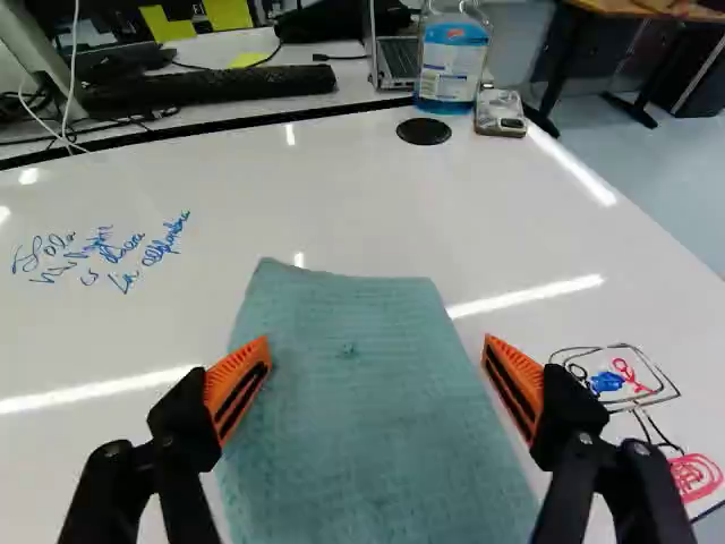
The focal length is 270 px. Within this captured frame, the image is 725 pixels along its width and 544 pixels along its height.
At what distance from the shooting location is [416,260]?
28.3 centimetres

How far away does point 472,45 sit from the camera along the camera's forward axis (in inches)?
15.50

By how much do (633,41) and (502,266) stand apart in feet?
10.283

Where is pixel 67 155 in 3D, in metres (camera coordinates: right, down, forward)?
(-0.479, -0.198, 0.407)

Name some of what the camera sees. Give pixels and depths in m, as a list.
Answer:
- open laptop (398, 57): 0.567 m
- keyboard (227, 85): 0.487 m

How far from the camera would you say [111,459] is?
97 mm

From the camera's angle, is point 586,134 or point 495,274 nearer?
point 495,274

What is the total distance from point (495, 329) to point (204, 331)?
252 mm

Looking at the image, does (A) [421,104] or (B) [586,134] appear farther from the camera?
(B) [586,134]

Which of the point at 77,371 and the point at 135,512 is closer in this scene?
the point at 135,512

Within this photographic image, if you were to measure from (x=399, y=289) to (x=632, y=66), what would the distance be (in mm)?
3398

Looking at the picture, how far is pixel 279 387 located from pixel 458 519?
133mm

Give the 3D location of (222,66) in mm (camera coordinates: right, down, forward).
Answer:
(-333, -479, 591)

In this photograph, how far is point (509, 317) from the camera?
0.796 feet

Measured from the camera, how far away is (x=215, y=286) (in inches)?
10.23

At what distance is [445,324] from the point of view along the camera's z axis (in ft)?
0.753

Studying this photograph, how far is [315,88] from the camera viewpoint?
1.677ft

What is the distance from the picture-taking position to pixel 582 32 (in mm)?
1583
